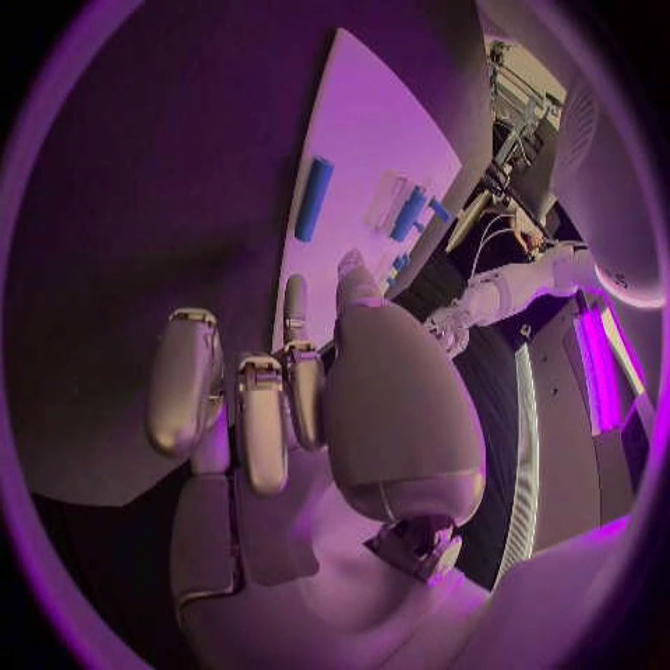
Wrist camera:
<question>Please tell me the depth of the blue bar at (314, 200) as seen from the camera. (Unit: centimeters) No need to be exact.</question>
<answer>Roughly 11 cm.</answer>
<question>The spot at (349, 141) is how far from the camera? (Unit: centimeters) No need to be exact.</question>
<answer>11 cm from the camera.</answer>
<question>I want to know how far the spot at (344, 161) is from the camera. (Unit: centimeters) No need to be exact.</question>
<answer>Around 13 cm.</answer>
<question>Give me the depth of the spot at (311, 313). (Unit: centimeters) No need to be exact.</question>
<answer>Somewhere near 26 cm.</answer>
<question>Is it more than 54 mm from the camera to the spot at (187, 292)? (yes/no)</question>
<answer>Yes</answer>
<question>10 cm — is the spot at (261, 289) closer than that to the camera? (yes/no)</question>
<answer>No</answer>
